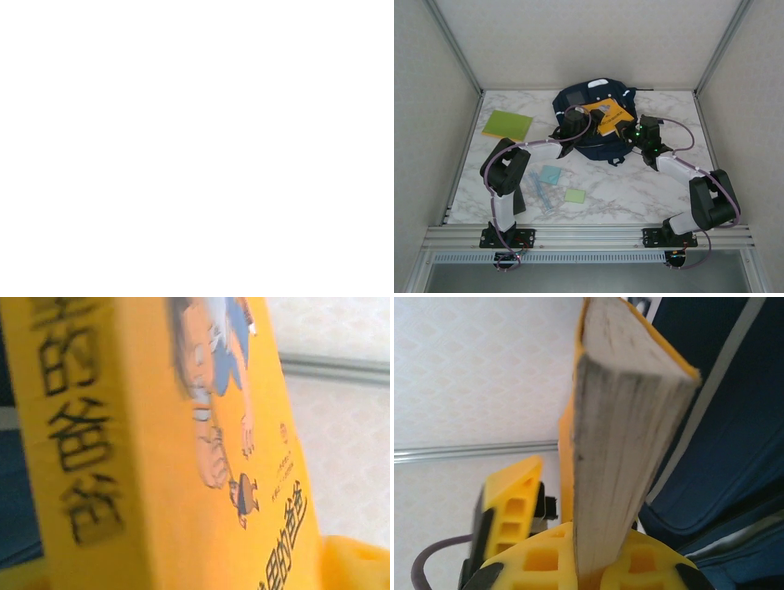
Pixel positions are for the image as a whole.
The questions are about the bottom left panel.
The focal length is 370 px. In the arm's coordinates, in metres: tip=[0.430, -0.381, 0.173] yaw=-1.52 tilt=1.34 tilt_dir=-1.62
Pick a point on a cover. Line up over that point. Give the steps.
Cover: pixel (215, 497)
Going straight down, the gripper lands at: (237, 576)
Offset right in the picture ~ -0.013 m
Offset up in the picture ~ 0.038 m
Picture right, in the arm's axes = (cos(yaw), sin(yaw)) = (cos(-1.52), sin(-1.52)) = (0.051, -0.999)
Picture up, in the arm's axes = (-sin(yaw), cos(yaw)) = (0.999, 0.051)
Move = offset right * picture right + offset up * picture up = -0.013 * (0.051, -0.999) + 0.038 * (0.999, 0.051) = (0.037, 0.015) m
New position = tip + move = (0.430, -0.381) + (0.037, 0.015) = (0.467, -0.366) m
Length of the move = sqrt(0.037**2 + 0.015**2) = 0.040 m
Lined up before moving (within 0.02 m)? 0.040 >= 0.02, so no
